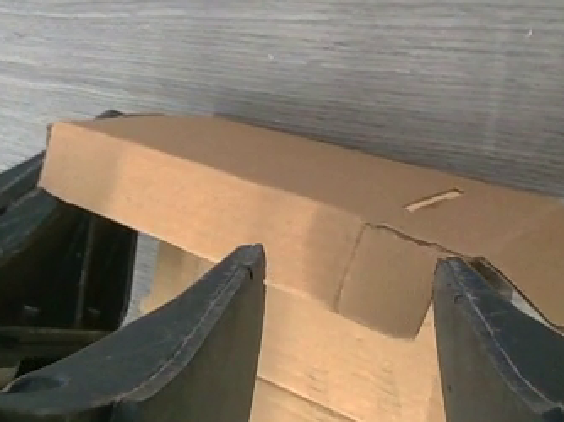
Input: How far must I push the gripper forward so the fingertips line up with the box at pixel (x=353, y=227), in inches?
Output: 0.6in
